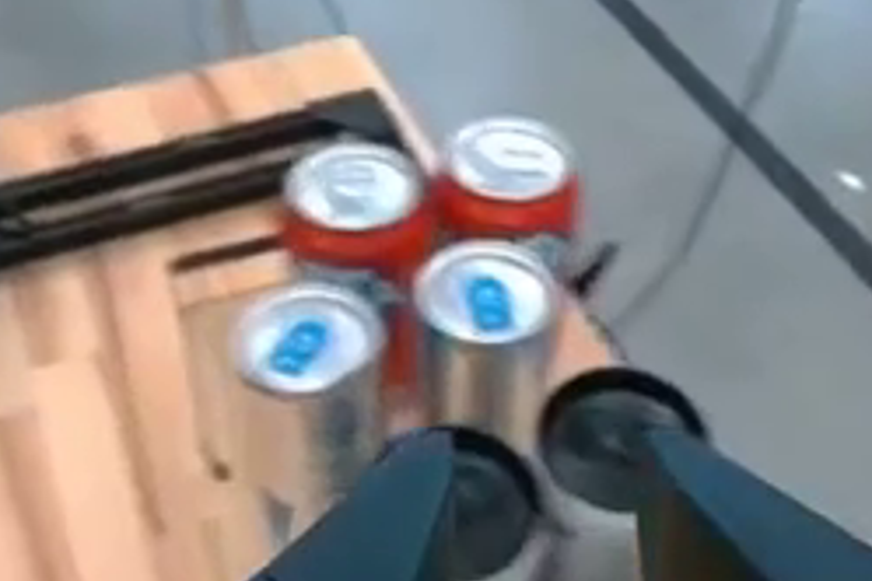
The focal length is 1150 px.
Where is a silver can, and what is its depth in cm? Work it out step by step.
Location: (485, 292)
Edge pixels: (421, 325), (551, 351)
Apparent size = √((551 − 421)² + (351 − 325)²) = 133 px
True size ≈ 4.9 cm
Depth = focal length × true size / apparent size = 1150 × 4.9 / 133 = 42.4 cm
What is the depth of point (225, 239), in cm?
83.9
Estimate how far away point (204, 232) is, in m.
0.845
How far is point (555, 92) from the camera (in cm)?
240.2
